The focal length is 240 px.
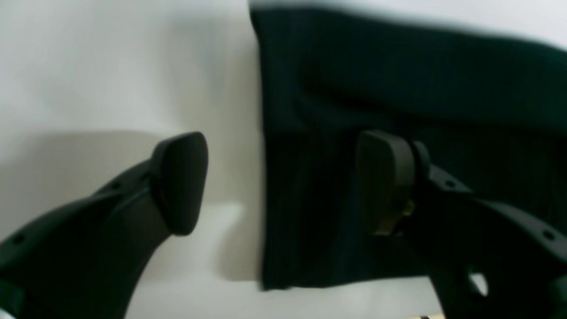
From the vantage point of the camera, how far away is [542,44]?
0.559ft

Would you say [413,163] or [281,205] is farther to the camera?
[281,205]

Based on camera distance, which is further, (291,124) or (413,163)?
(291,124)

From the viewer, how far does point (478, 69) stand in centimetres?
16.8

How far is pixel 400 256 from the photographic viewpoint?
170 millimetres

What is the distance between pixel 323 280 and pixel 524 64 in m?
0.212

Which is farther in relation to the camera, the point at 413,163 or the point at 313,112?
the point at 313,112

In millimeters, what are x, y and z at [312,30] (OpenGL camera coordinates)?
(14, 77, -141)

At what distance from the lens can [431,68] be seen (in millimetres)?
163

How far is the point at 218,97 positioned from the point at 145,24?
0.052 m

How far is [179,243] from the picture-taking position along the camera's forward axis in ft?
0.473

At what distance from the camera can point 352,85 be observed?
151mm

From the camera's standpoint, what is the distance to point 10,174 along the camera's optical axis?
123 millimetres

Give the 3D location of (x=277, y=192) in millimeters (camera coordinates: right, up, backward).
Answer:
(-7, -19, -149)

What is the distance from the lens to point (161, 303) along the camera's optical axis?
146 millimetres

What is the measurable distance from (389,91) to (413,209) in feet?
0.341

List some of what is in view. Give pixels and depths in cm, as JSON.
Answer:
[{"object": "T-shirt", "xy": [398, 80], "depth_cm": 15.9}]

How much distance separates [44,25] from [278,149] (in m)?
0.136
